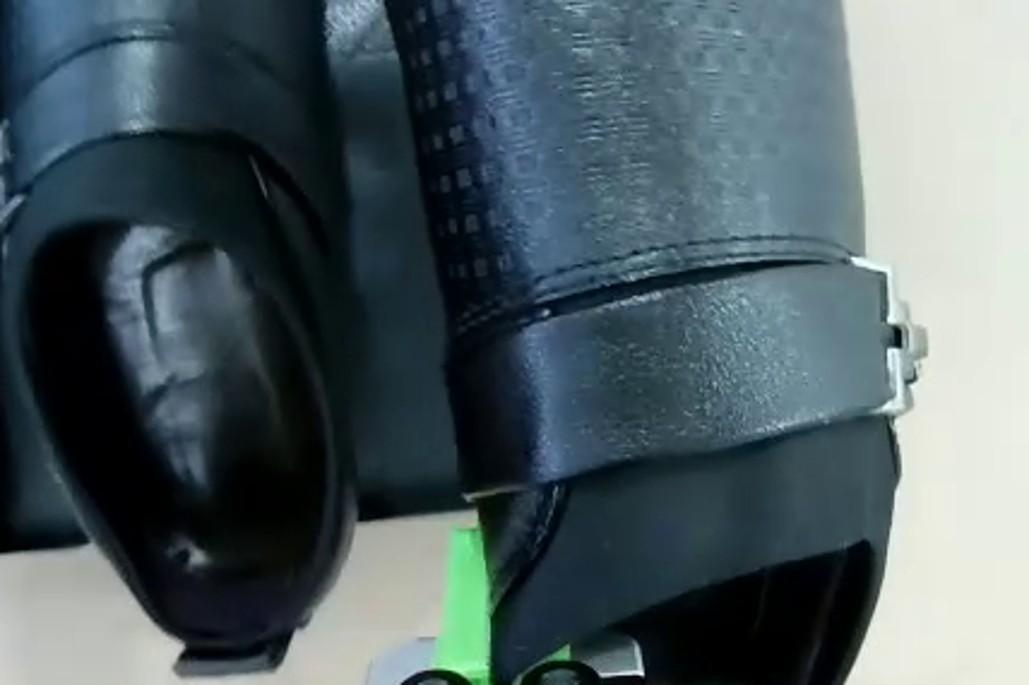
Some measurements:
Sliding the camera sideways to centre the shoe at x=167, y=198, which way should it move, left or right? Left
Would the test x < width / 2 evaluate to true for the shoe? Yes
